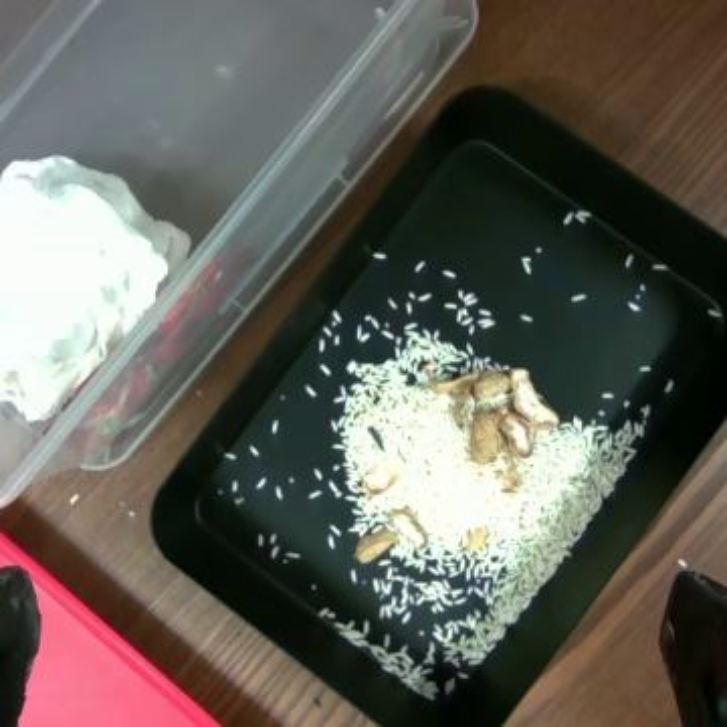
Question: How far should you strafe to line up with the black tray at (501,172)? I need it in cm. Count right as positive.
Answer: +7.7

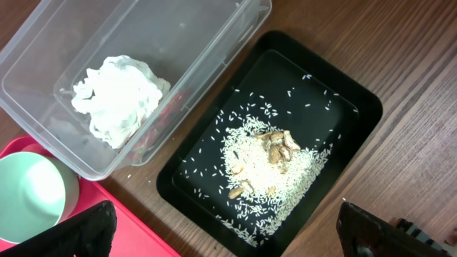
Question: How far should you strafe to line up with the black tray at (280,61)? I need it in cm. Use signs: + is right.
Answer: +7.7

